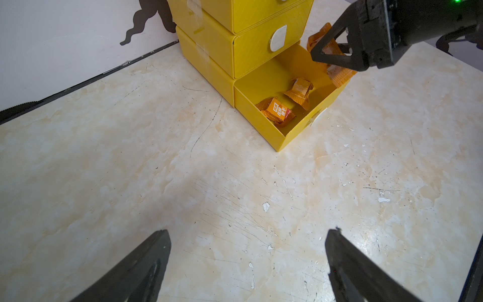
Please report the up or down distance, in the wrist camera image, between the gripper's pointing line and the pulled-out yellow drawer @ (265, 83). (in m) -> 0.029 meters up.
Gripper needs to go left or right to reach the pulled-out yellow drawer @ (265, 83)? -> Right.
